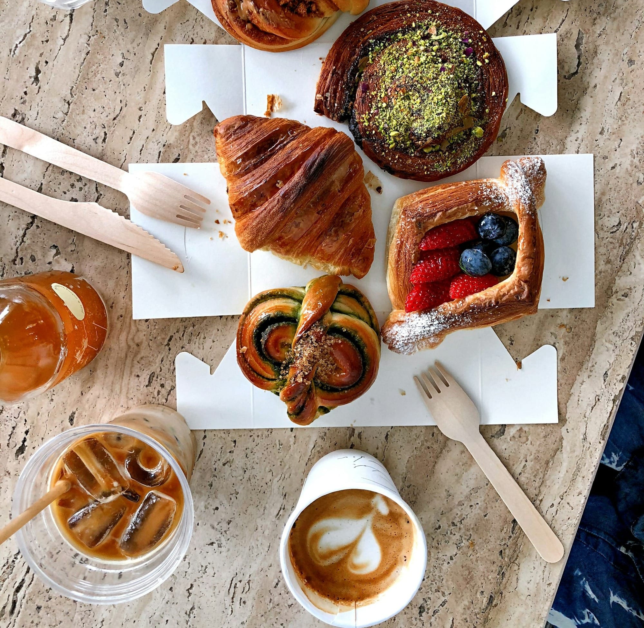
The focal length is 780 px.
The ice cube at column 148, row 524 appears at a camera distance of 45.9 cm.
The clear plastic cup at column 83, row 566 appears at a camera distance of 46.0 cm.
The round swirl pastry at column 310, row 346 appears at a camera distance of 46.0 cm.
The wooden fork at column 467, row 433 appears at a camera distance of 50.7 cm.
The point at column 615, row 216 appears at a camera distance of 51.1 cm.
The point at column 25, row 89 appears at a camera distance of 50.0 cm.
